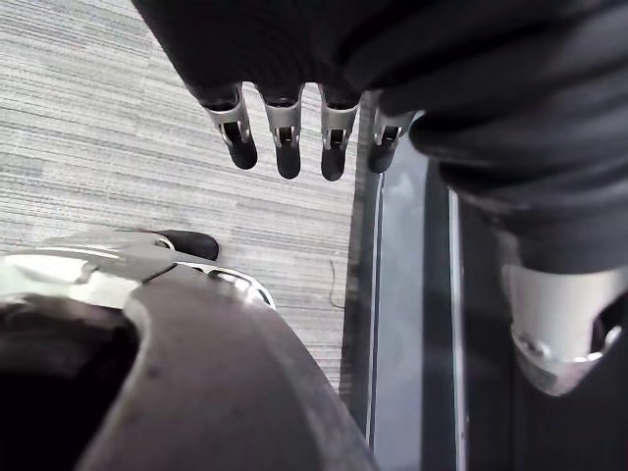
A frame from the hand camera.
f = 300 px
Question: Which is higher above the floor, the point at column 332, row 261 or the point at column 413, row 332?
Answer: the point at column 413, row 332

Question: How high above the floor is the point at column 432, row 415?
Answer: 14.7 cm

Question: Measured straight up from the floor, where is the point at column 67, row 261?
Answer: 45.5 cm

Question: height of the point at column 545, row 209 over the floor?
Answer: 57.2 cm

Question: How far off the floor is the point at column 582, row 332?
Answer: 56.2 cm

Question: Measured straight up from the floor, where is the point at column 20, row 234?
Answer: 0.0 cm

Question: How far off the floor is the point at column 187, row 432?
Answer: 53.4 cm

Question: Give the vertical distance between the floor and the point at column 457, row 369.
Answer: 14.4 cm

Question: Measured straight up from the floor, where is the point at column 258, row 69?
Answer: 54.0 cm

